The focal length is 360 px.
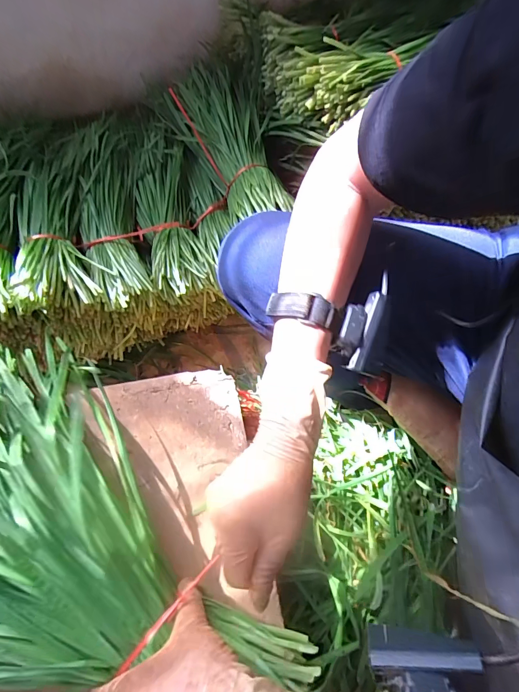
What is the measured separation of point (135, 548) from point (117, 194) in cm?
60.8

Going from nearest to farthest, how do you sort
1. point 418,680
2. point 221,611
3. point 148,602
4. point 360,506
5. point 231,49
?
point 418,680 → point 148,602 → point 221,611 → point 360,506 → point 231,49

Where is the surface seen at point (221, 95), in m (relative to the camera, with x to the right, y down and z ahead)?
(-0.075, -0.486, 0.696)

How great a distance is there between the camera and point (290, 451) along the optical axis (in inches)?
10.77

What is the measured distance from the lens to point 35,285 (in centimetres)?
54.2

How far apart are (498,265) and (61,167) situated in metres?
0.741

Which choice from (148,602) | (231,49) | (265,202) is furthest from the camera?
(231,49)

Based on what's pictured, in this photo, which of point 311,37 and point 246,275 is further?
point 311,37

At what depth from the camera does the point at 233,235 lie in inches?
15.45

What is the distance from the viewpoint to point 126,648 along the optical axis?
0.276 metres

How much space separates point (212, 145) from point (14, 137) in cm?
37.4

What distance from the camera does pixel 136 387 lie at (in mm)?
430

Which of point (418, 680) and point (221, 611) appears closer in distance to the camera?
point (418, 680)

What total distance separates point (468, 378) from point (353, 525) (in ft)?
0.831

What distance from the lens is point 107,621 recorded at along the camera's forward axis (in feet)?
0.917

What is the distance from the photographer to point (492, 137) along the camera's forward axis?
0.646 feet

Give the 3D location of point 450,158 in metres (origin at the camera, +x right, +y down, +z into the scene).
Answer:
(0.117, -0.114, 0.219)

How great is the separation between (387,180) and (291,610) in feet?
1.853

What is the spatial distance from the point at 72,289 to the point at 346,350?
44.3 centimetres

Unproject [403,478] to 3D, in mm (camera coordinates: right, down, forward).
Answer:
(202, 186, 503)

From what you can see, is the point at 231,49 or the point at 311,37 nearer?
the point at 311,37

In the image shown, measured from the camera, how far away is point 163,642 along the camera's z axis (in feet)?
0.925

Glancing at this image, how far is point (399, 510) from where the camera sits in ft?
1.564
